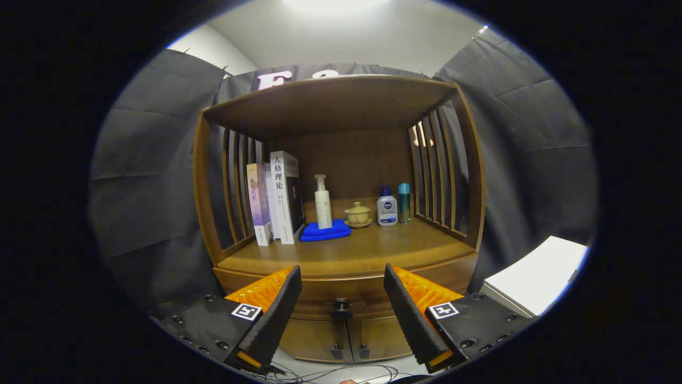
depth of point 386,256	31.6 cm
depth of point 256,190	38.9 cm
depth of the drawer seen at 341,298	26.6 cm
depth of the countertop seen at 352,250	36.1 cm
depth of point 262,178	41.5 cm
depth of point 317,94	29.0 cm
